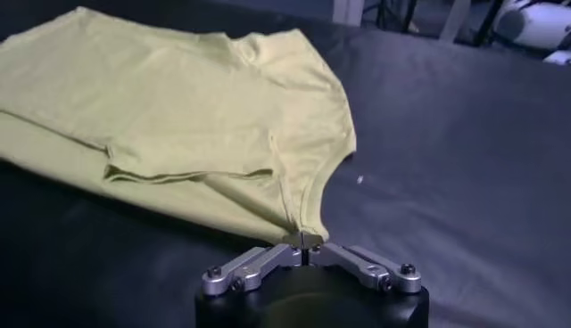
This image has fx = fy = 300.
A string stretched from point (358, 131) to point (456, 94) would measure 181 mm.
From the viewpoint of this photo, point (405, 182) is 322 mm away.
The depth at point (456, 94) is 431 mm.
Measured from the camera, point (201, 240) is 273 mm away.
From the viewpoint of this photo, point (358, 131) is 373 mm away.
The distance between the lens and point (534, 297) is 245 mm.
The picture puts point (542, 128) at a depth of 384 mm.
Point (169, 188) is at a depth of 293 mm.
